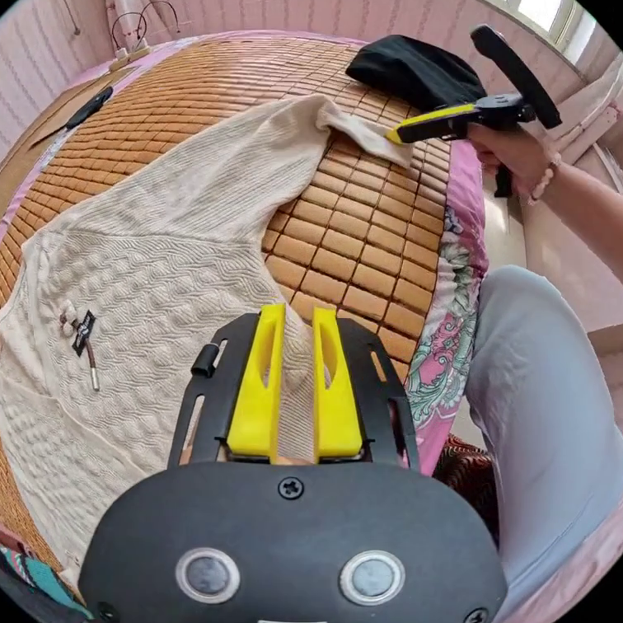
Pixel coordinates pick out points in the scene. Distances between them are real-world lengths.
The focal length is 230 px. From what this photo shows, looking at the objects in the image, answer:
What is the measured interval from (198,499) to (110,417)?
0.827ft

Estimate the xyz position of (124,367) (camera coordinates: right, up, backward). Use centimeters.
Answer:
(-19.8, -6.2, -19.3)

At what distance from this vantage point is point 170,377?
194mm

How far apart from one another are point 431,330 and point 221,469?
0.767 ft

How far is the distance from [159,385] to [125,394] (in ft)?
0.164

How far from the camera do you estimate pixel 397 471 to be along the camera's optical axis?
0.165 ft

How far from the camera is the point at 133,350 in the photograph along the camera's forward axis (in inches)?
7.77

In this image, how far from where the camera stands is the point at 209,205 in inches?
8.95

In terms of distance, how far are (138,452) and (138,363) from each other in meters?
0.099

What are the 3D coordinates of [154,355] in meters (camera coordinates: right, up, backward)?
(-0.156, -0.045, -0.197)

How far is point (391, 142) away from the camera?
0.885ft

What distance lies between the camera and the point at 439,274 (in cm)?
23.8

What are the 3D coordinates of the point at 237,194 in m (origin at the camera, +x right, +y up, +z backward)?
(-0.081, 0.130, -0.229)

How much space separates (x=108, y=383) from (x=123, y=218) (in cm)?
20.7

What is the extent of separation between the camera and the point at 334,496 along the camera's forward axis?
0.148ft

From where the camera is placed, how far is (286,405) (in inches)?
7.60

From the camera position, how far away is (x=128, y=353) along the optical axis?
19.6 cm
